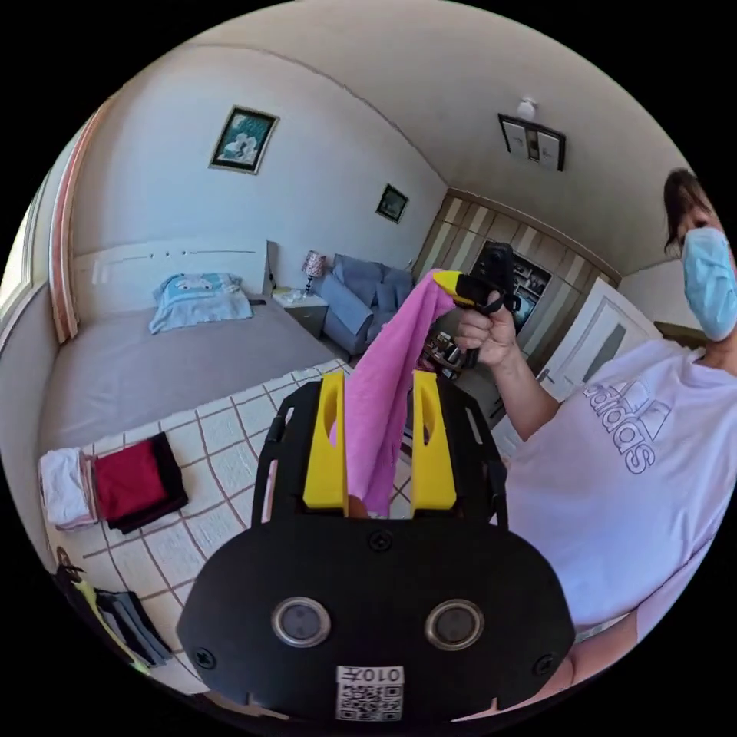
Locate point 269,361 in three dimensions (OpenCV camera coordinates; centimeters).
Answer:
(-74.8, -11.2, 150.2)

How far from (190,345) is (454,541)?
1.84 meters

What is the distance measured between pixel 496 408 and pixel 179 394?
4307 millimetres

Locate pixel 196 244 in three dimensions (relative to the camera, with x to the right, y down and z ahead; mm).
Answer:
(-1769, -1337, 1500)

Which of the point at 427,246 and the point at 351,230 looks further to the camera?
the point at 427,246

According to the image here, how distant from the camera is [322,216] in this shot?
236.0cm

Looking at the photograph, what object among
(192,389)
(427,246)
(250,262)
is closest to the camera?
(192,389)

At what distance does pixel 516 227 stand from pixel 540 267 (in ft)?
3.27

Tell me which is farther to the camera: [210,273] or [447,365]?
[447,365]

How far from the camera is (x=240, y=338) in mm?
1560

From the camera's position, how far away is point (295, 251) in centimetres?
245.0

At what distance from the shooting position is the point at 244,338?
158.4 cm

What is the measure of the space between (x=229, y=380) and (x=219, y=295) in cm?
103.7

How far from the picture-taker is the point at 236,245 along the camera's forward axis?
1.85 metres

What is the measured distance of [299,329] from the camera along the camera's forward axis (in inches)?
80.60

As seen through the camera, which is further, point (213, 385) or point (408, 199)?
point (408, 199)

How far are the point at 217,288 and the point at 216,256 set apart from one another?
45.4cm

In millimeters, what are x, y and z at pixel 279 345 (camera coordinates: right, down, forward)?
(-758, -255, 1704)

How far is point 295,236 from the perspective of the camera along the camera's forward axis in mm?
2308

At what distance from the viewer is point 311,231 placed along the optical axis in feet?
7.91

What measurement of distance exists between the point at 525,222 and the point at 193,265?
570.6 cm

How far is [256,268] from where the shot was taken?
2.16 meters

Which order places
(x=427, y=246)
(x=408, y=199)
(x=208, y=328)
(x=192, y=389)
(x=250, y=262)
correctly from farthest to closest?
1. (x=427, y=246)
2. (x=408, y=199)
3. (x=250, y=262)
4. (x=208, y=328)
5. (x=192, y=389)
